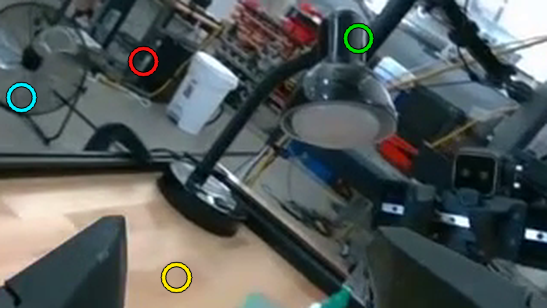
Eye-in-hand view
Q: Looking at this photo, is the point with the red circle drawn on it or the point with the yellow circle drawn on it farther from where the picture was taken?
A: the point with the red circle drawn on it
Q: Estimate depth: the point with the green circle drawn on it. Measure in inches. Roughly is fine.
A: 27 inches
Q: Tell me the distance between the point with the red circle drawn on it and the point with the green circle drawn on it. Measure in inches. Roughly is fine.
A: 115 inches
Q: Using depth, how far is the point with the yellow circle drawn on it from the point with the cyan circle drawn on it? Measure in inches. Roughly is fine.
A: 72 inches
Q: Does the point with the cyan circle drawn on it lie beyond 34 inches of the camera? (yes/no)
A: yes
